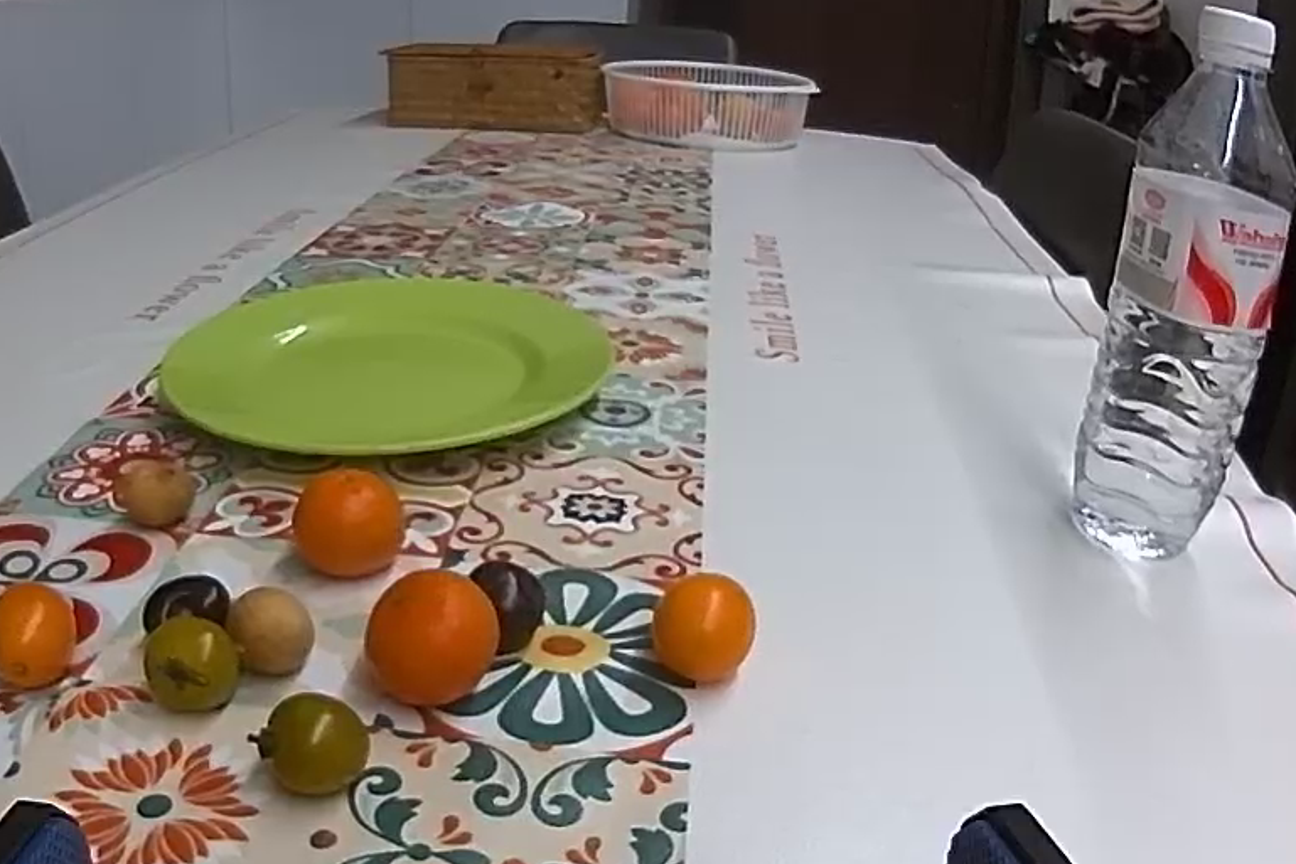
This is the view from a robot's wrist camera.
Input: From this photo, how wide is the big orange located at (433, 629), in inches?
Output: 1.6 in wide.
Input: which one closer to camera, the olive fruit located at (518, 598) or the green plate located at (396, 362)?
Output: The olive fruit is in front.
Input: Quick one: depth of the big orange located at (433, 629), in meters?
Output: It's 0.289 m away.
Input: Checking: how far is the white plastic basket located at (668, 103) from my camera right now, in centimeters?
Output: 112.8 cm or so.
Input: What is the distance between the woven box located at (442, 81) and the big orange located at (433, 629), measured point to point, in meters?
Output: Around 1.045 m.
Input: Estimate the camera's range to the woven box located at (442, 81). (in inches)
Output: About 46.5 in from the camera.
